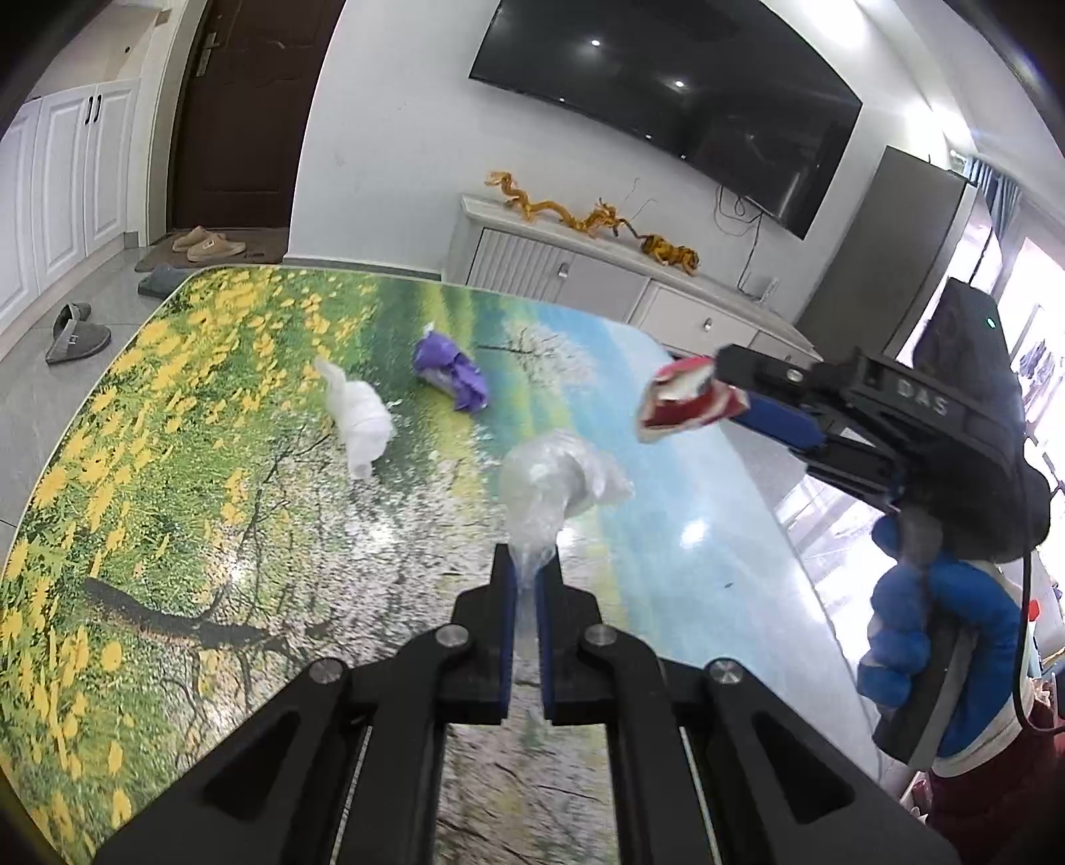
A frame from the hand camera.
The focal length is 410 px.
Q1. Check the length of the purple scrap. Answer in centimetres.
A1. 6.5

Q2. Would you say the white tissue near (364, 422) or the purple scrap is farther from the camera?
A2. purple scrap

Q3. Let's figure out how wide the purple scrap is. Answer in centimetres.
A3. 2.9

